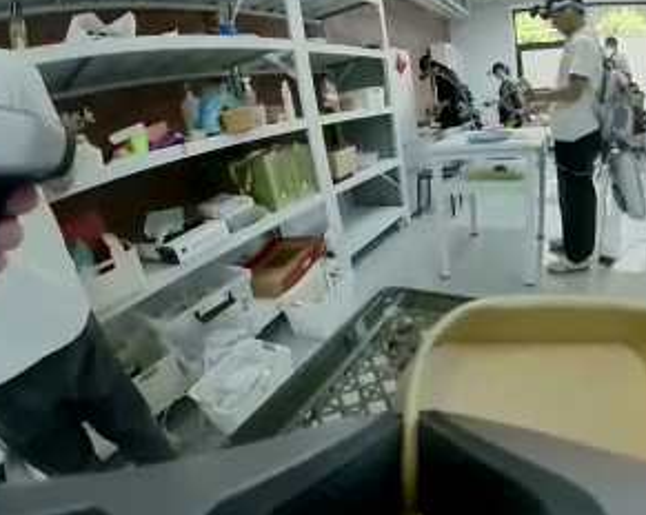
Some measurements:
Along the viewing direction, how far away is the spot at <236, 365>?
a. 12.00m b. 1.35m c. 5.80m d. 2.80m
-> b
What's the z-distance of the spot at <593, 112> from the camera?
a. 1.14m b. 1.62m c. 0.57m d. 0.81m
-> a
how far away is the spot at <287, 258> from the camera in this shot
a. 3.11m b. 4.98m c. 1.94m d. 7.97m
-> c
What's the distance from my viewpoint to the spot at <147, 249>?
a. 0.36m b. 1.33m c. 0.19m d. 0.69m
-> b
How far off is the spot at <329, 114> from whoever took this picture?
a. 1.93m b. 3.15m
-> a
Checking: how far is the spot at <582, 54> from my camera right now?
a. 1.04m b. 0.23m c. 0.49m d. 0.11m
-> a
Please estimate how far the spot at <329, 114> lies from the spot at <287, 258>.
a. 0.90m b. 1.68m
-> a
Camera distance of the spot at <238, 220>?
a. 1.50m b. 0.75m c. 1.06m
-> a
